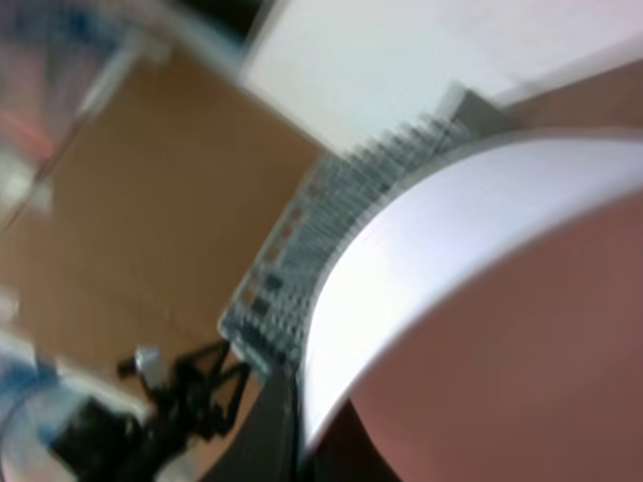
less depth (the point at (85, 101) vs the point at (370, 173)): The point at (370, 173)
the point at (60, 138) z distance from camera: 959 millimetres
the point at (97, 256) camera depth: 995 millimetres
more distant of the point at (465, 261) / the point at (87, 236): The point at (87, 236)
